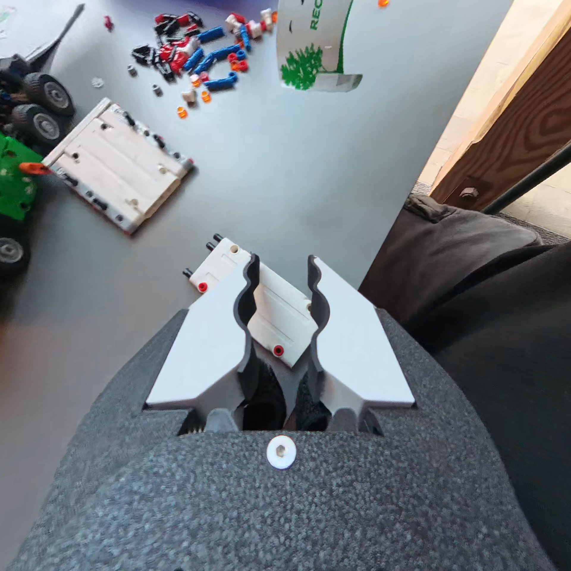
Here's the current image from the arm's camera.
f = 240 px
- Can you tell how far the spot at (208,242) is from the camera? (in inches) Roughly is fine.
- Roughly 7 in.
- Roughly how far is the spot at (92,366) from the spot at (208,242) in the actual scene? (in inches) Roughly is fine.
- ~5 in
- Need the closer of the spot at (451,339) and the spot at (69,380) to the camera.
- The spot at (69,380) is closer.
- Work out how far the spot at (118,203) is from the camera's viewpoint. (in inches) Roughly is fine.
- 7 in.
